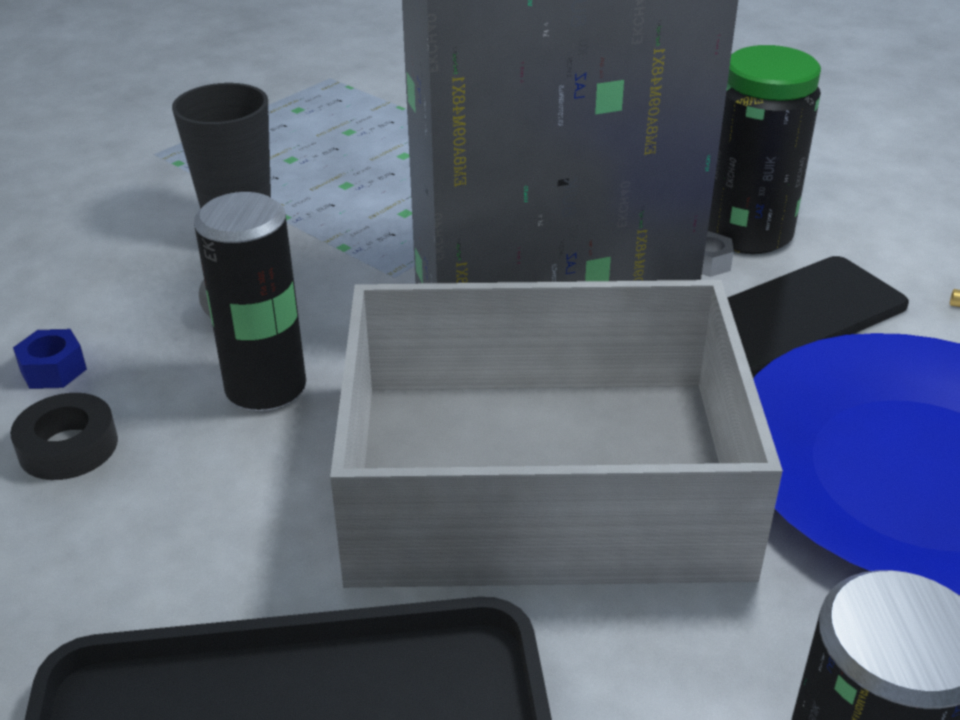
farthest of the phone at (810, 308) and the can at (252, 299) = The phone.
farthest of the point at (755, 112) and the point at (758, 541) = The point at (755, 112).
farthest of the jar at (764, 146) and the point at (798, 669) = The jar at (764, 146).
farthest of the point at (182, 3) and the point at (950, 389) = The point at (182, 3).
